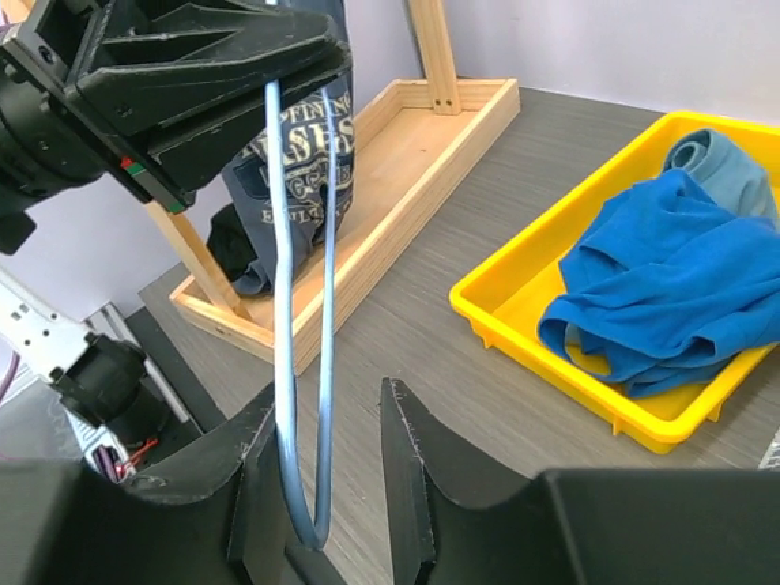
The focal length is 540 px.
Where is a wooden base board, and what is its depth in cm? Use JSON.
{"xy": [415, 153], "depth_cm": 85.1}
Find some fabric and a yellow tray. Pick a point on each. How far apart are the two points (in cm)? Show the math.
Fabric: at (673, 278), depth ≈ 41.4 cm
Yellow tray: at (505, 293), depth ≈ 58.2 cm
Offset in the image plane ≈ 8.2 cm
Depth offset = 58.2 - 41.4 = 16.8 cm
Straight-line distance = √(offset in the image plane² + depth offset²) = √(8.2² + 16.8²) = 18.7 cm
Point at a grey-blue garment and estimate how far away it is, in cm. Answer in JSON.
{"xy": [304, 121], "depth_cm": 61.2}
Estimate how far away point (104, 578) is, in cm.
3.9
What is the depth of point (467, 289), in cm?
54.7
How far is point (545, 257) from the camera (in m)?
0.593
